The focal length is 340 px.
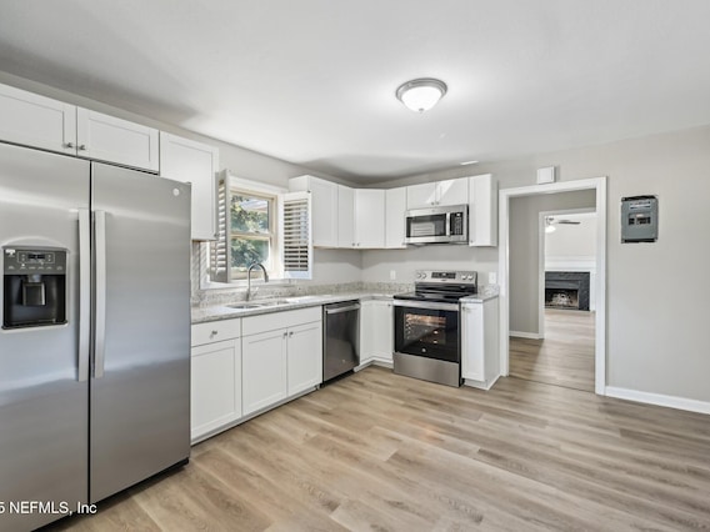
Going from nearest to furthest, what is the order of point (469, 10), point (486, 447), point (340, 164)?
1. point (469, 10)
2. point (486, 447)
3. point (340, 164)

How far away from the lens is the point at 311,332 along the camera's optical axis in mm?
3410

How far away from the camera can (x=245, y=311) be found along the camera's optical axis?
8.98ft

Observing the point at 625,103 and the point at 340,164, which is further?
the point at 340,164

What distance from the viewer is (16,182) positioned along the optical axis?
1589mm

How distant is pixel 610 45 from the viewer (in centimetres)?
185

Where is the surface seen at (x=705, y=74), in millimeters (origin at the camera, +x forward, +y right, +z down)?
(2132, 2212, -1210)

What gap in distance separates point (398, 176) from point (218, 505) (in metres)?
4.12

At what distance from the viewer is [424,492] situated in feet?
6.47

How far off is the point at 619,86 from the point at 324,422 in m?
3.27

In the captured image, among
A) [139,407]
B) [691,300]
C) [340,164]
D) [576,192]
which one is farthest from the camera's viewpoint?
[576,192]

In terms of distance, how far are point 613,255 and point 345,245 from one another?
9.44ft

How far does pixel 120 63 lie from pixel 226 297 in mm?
2002

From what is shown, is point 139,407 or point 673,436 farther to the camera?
point 673,436

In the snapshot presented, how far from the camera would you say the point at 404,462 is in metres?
2.27

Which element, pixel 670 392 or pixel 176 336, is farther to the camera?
pixel 670 392

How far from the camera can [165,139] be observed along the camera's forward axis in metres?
2.52

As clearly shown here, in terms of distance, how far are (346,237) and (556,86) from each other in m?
2.74

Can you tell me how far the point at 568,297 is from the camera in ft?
29.7

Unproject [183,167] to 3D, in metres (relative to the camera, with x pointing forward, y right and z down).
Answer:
(2.64, -1.32, -0.75)

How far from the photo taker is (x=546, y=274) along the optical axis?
30.1ft

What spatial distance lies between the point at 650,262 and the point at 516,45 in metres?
2.57

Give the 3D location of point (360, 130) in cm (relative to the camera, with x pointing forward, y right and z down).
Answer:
(309, 5, -123)
